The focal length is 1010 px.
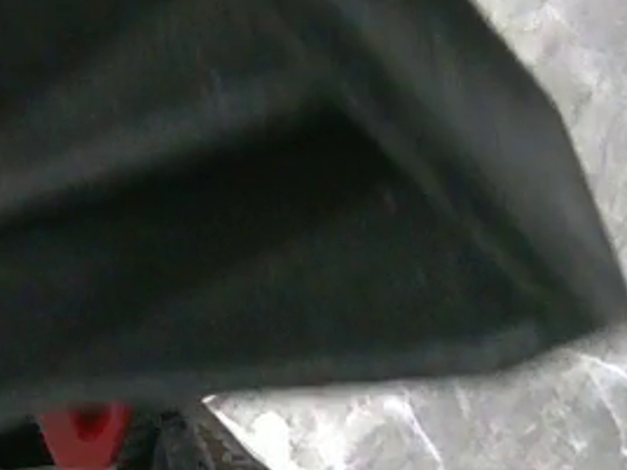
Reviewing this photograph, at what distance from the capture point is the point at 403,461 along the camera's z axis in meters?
0.339

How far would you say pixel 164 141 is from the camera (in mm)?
61

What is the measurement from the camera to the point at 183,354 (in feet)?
0.249

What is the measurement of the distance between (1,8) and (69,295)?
25mm

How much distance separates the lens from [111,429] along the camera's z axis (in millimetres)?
110

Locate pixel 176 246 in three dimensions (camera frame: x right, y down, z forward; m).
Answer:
(-0.010, 0.001, 0.075)

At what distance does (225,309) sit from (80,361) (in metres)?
0.013

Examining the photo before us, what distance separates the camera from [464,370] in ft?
0.219

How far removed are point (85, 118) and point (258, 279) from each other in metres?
0.018

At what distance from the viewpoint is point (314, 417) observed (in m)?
0.338

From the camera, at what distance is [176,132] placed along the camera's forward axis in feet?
0.198

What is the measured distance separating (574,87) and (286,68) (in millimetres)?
316

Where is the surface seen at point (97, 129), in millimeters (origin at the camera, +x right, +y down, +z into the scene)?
(-14, -7, 64)

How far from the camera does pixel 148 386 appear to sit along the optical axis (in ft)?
0.254

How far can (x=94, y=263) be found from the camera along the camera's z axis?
3.02 inches

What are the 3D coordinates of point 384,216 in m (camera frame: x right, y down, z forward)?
(0.004, -0.001, 0.068)

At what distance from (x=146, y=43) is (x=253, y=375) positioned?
0.086ft
